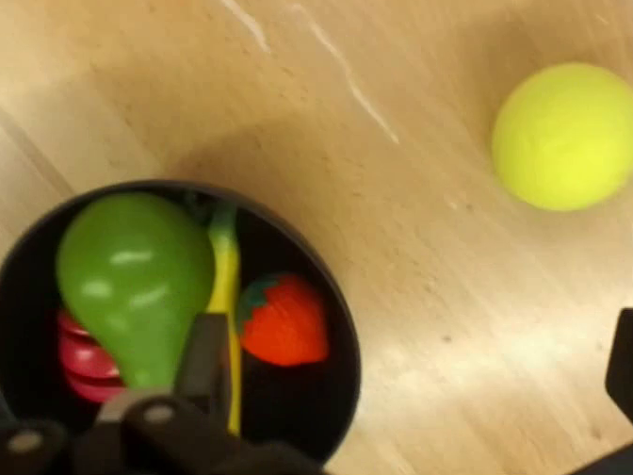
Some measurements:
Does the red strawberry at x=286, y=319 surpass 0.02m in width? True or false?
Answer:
True.
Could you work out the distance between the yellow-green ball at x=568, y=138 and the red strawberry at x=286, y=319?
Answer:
Approximately 0.143m.
